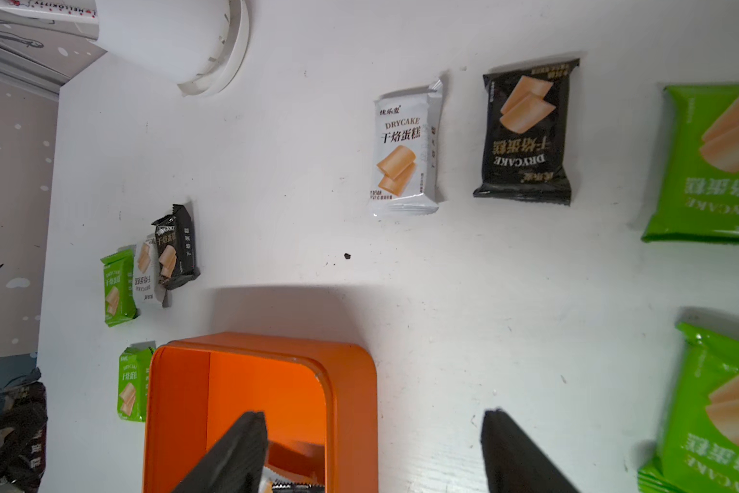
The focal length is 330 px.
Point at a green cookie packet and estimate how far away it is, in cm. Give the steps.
Position in the image: (116, 264)
Edge pixels: (117, 253), (121, 323)
Size in the image = √((121 - 117)² + (323 - 253)²) = 70 px
Actual size ≈ 8.0 cm
Depth = focal length · actual size / size in the image = 330 · 8.0 / 70 = 37.7 cm
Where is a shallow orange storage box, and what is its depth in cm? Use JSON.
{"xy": [222, 374], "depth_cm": 30.7}
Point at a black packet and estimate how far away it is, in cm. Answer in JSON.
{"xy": [522, 155], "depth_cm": 19.1}
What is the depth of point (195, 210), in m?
0.355
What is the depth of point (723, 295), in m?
0.156
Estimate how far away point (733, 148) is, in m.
0.149
